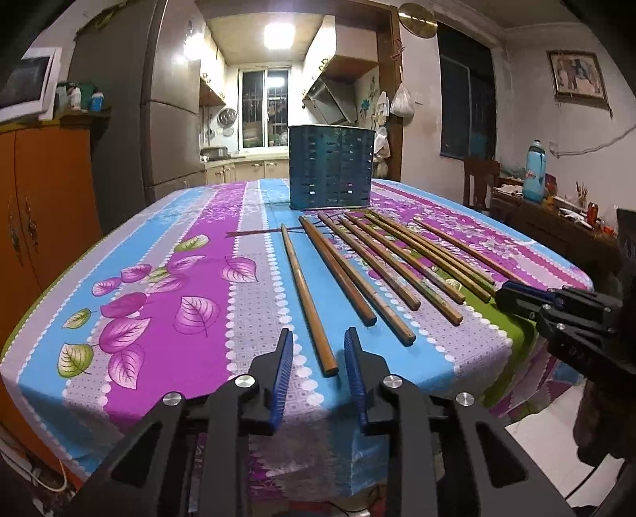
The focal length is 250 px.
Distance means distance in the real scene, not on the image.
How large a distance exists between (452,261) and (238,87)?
3.826 meters

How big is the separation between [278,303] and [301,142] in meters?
0.278

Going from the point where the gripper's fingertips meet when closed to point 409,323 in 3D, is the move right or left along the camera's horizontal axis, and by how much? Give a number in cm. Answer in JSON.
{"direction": "right", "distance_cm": 5.9}

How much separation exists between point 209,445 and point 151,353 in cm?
9.6

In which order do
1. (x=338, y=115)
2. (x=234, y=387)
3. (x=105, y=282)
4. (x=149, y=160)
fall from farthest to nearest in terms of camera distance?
(x=338, y=115), (x=149, y=160), (x=105, y=282), (x=234, y=387)

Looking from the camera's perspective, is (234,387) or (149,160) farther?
(149,160)

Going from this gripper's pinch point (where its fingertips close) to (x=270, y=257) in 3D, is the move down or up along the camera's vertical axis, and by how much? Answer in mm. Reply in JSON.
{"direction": "up", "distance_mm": 48}

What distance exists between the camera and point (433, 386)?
10.6cm

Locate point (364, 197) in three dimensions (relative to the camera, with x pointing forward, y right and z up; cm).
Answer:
(40.5, 8.3, 12.6)

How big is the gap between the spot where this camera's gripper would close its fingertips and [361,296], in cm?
5.0

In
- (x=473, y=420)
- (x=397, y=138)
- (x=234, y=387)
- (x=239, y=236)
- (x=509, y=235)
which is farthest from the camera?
(x=397, y=138)

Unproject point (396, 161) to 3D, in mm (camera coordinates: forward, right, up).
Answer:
(1511, 550, 756)

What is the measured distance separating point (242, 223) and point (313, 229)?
10.8cm

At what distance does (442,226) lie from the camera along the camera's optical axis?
33.8 centimetres

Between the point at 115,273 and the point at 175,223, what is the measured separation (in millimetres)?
166

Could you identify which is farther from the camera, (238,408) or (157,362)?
(157,362)

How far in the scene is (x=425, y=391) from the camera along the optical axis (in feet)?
0.345

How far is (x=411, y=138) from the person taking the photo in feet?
4.689

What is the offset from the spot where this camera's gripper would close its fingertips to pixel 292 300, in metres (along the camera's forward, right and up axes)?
(0.038, -0.016, 0.014)

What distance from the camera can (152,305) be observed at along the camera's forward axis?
0.154 metres

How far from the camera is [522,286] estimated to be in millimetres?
147

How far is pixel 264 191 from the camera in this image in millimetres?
555

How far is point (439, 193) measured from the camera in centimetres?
167.3

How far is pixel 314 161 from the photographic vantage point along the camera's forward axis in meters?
0.351

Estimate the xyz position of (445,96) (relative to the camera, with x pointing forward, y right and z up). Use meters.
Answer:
(1.355, 1.010, 1.366)

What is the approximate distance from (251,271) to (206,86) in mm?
2655
